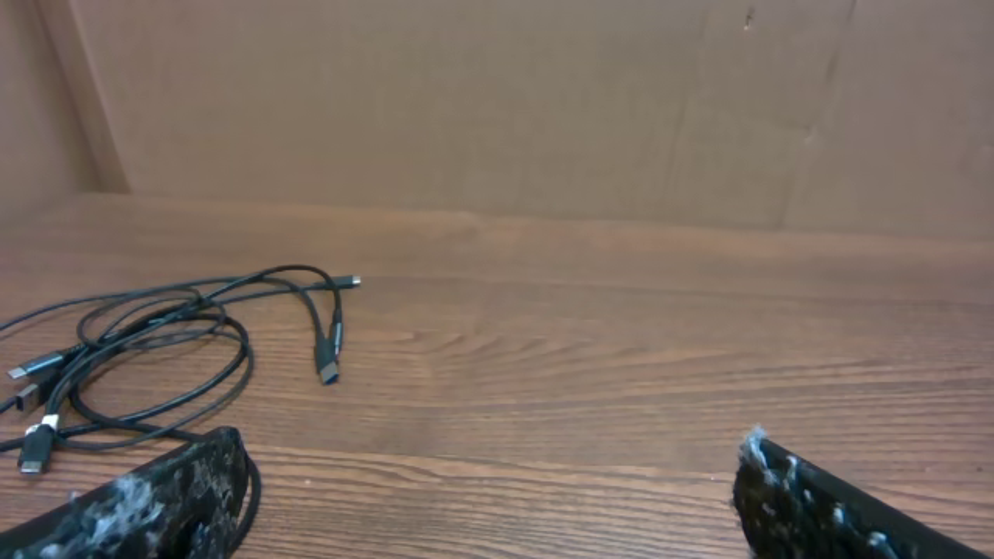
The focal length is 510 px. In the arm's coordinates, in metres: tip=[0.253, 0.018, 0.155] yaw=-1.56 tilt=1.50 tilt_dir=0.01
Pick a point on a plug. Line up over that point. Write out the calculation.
Plug: pixel (39, 435)
Going straight down, the gripper lands: below the picture
Gap right in the picture ~ -0.257 m
Gap up in the picture ~ 0.136 m
Picture right, in the arm's axes = (cos(yaw), sin(yaw)) = (cos(-1.56), sin(-1.56)) = (0.011, -1.000)
Picture up, in the arm's axes = (-sin(yaw), cos(yaw)) = (1.000, 0.011)
Move = gap right * picture right + gap up * picture up = -0.257 * (0.011, -1.000) + 0.136 * (1.000, 0.011) = (0.133, 0.258) m
Goal = tip + move = (0.253, 0.018) + (0.133, 0.258) = (0.386, 0.276) m
Length of the move = sqrt(0.133**2 + 0.258**2) = 0.290 m
Lined up already (within 0.02 m)? 0.290 >= 0.02, so no
